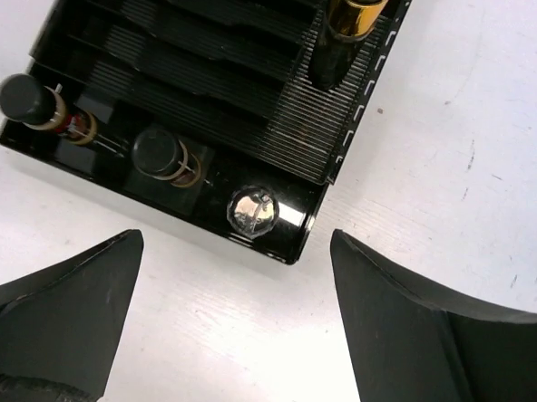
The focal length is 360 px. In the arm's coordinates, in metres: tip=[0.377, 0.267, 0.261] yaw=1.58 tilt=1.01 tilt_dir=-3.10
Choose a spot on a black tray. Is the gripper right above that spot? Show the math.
Black tray: at (200, 57)
Going straight down, the gripper lands at: (256, 240)
Error right in the image ≈ -0.061 m
Error up in the image ≈ 0.197 m
Image right, in the arm's axes = (cos(yaw), sin(yaw)) = (cos(1.58), sin(1.58)) = (-0.009, 1.000)
Image up, in the arm's axes = (-sin(yaw), cos(yaw)) = (-1.000, -0.009)
Move = error right × image right + error up × image up = -0.061 × (-0.009, 1.000) + 0.197 × (-1.000, -0.009) = (-0.196, -0.063) m
Goal = tip + move = (0.377, 0.267) + (-0.196, -0.063) = (0.181, 0.204) m
Length of the move = √((-0.196)² + (-0.063)²) = 0.206 m
Lined up (within 0.02 m)? 0.206 ≥ 0.02, so no
